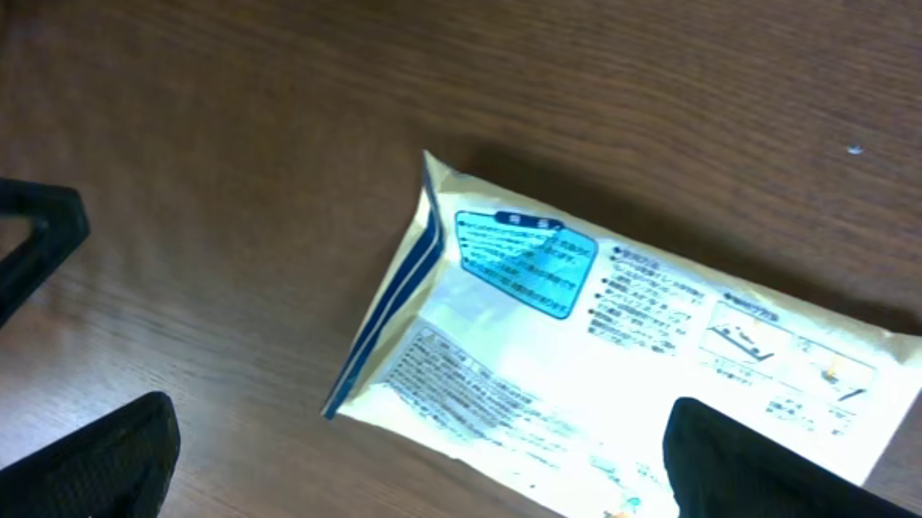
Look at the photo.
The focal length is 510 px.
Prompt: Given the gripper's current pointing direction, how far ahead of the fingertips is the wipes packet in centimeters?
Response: ~9.7 cm

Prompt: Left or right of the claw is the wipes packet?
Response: right

